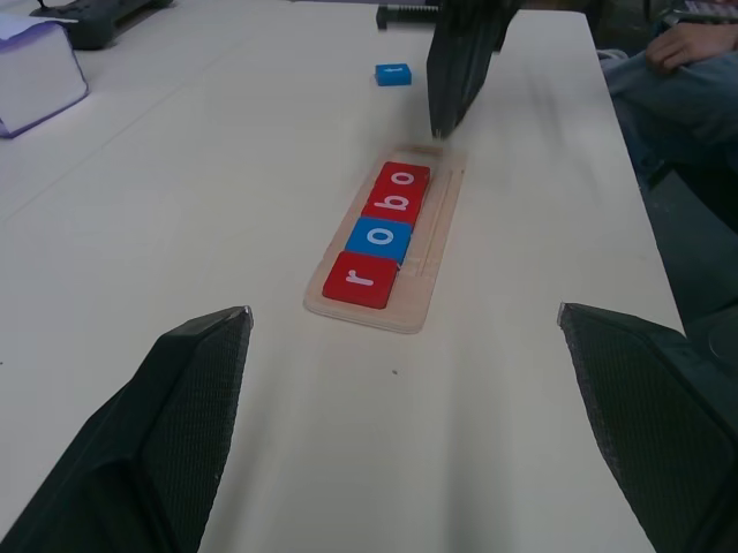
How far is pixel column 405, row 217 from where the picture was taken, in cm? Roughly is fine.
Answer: ~28 cm.
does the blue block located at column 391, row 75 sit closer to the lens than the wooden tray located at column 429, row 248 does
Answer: No.
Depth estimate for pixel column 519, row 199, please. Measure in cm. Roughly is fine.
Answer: ~30 cm.
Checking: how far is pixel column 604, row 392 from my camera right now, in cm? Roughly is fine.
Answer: ~8 cm.
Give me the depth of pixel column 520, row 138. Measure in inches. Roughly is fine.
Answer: ~14 in.
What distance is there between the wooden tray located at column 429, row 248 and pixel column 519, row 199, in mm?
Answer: ~82 mm.
